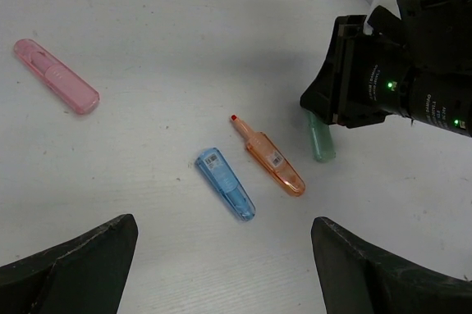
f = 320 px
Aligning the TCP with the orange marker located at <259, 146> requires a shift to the right.
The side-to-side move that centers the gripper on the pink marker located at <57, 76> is six inches to the left.
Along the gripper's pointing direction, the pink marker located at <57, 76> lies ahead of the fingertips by seven inches.
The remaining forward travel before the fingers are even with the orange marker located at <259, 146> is seven inches.
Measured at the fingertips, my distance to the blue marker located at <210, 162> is seven inches.
